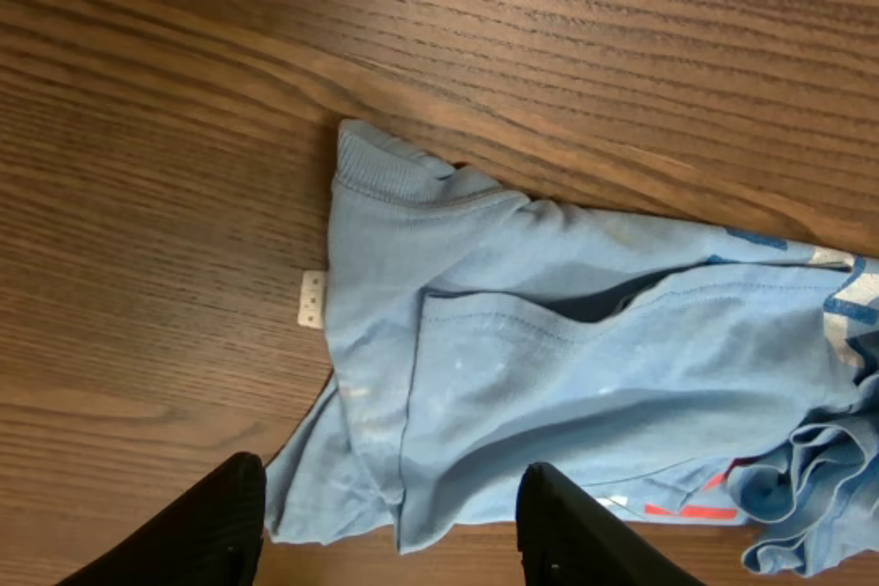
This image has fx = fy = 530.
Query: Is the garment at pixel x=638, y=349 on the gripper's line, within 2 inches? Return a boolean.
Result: False
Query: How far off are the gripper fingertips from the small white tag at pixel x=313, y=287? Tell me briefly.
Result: About 5.0 inches.
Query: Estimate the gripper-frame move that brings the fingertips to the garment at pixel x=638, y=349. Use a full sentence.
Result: You'd move 4.1 inches to the right, 1.9 inches down and 4.7 inches forward.
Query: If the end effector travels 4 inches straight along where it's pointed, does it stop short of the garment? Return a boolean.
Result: True
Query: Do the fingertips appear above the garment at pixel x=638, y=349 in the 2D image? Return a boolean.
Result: False.
